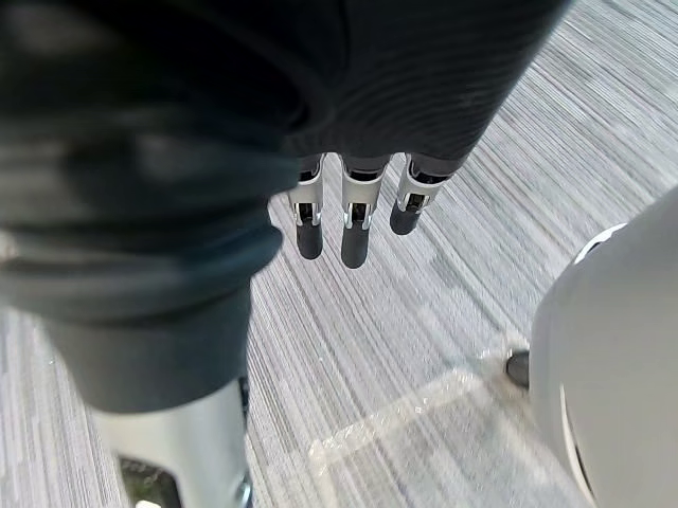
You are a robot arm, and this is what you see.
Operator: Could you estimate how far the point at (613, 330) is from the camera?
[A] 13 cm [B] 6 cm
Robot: [A]
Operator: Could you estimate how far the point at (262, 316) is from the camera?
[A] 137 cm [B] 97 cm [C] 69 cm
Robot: [C]
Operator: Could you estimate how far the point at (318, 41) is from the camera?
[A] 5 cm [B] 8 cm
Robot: [A]
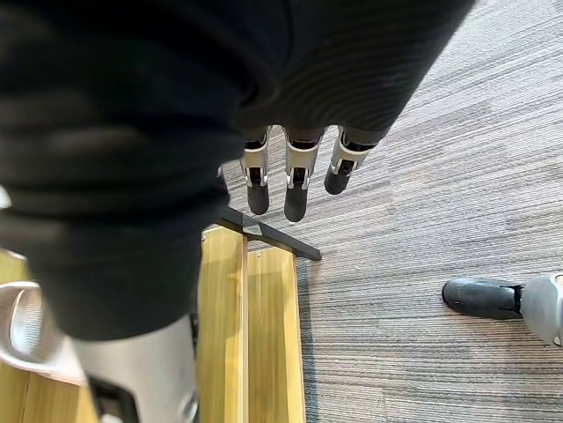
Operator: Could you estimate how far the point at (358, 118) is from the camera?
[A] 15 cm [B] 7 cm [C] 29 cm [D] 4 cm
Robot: [B]
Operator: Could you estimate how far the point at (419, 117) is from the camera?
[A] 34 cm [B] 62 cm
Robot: [B]
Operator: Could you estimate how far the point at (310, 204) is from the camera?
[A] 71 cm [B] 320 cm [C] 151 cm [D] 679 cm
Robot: [A]
